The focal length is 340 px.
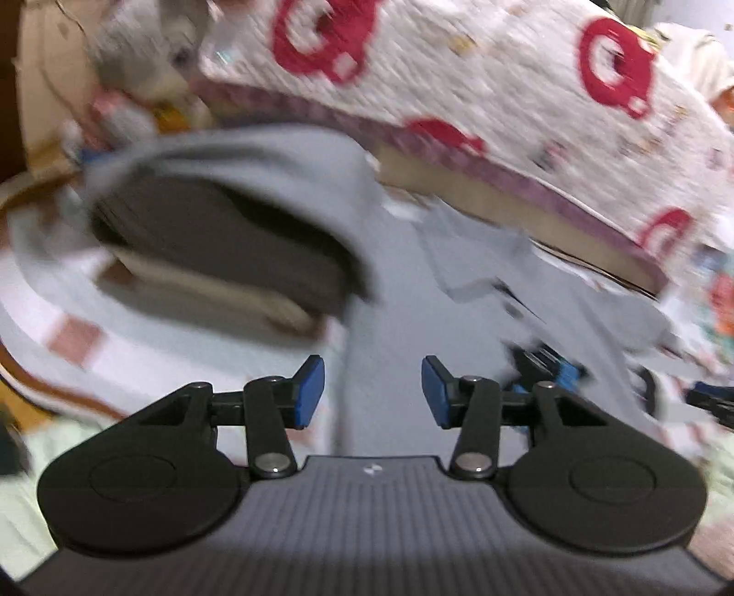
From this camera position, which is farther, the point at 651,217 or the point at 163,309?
the point at 651,217

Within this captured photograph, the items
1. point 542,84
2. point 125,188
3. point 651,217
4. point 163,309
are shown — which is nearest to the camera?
point 125,188

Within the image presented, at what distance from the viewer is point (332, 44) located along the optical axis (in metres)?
0.506

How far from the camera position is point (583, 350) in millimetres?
462

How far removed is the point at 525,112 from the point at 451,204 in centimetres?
26.0

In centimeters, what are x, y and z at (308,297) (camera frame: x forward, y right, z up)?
(32.2, -5.8, -1.2)

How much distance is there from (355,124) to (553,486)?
660 mm

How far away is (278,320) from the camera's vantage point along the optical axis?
1.226 ft

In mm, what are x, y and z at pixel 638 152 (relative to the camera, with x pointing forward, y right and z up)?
(554, 617, 303)

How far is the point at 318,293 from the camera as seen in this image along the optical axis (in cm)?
32.6

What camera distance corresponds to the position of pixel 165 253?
11.13 inches

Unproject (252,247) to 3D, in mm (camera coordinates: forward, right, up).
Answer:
(315, -112, 36)

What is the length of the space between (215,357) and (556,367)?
427 mm

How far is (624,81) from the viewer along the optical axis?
18.42 inches

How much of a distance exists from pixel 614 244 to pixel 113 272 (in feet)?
3.364

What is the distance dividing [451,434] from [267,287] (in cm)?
23.7

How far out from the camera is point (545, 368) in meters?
0.405

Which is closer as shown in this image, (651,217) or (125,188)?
(125,188)

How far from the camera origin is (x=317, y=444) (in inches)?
11.15

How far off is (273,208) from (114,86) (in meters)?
0.336

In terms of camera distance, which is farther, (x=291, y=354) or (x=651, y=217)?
(x=651, y=217)

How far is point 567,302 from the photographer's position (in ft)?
1.794

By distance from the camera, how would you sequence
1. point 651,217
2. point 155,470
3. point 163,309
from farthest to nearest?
point 651,217 → point 163,309 → point 155,470
